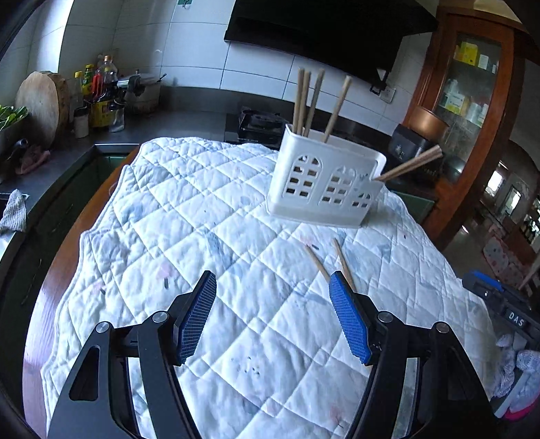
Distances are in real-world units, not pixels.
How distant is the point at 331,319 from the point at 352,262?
114mm

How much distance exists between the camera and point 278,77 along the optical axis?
35.58 inches

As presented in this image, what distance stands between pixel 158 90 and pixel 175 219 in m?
0.814

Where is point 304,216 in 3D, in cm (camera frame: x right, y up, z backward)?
(5.9, 0.5, -35.8)

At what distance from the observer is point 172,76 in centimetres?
79.6

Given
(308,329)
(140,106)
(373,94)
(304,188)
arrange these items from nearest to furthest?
(308,329)
(304,188)
(140,106)
(373,94)

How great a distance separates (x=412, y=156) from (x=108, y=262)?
116.5 centimetres

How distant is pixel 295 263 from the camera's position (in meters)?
0.285

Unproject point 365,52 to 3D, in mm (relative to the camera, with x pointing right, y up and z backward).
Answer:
(497, 874, -770)

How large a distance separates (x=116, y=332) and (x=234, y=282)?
18.0cm

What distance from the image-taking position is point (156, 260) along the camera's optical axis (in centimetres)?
23.4

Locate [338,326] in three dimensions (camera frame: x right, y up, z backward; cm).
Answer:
(8.1, -12.6, -22.0)

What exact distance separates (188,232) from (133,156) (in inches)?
12.36

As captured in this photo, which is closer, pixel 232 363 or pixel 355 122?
pixel 232 363

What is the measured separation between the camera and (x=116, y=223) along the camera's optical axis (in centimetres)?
25.8

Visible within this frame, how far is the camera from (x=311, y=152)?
285mm

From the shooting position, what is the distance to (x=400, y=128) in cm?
90.3

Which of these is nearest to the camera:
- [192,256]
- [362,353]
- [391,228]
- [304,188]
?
[362,353]

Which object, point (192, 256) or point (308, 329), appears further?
point (192, 256)

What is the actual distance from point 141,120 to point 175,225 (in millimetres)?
674

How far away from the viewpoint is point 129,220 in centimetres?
27.0

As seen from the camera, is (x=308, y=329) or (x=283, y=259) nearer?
(x=308, y=329)

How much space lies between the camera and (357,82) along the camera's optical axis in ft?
3.109
